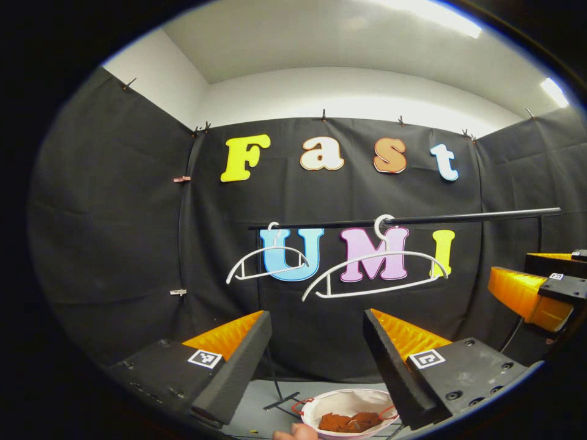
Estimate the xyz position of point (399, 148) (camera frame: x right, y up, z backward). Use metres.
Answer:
(0.632, 0.507, -0.989)

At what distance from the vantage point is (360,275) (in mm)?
887

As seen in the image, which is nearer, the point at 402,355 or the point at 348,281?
the point at 402,355

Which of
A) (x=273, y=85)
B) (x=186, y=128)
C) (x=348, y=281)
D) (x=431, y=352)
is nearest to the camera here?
(x=431, y=352)

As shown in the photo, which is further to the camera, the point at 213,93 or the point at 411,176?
the point at 213,93

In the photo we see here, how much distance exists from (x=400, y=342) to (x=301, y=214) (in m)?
0.94

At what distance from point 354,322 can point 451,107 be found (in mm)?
2085

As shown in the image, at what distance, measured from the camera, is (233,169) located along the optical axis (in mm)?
1073

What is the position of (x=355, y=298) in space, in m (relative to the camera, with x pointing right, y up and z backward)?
(0.300, -0.447, -0.865)

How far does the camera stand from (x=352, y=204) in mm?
978

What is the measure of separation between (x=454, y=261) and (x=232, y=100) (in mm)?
2250

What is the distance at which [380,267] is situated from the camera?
88.5cm

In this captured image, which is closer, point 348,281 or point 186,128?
point 348,281

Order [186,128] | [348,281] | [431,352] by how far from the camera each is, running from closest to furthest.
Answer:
[431,352], [348,281], [186,128]

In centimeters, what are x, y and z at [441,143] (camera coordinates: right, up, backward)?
(97.0, 60.0, -93.9)

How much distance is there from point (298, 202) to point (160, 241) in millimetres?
780

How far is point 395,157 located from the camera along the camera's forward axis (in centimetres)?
98.5

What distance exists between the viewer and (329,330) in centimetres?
86.7

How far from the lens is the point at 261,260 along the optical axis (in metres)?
0.98

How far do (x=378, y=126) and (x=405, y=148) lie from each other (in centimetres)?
23.9

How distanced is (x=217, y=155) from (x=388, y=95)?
1.45 meters

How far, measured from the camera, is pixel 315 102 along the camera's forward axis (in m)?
1.30

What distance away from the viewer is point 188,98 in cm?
137.6
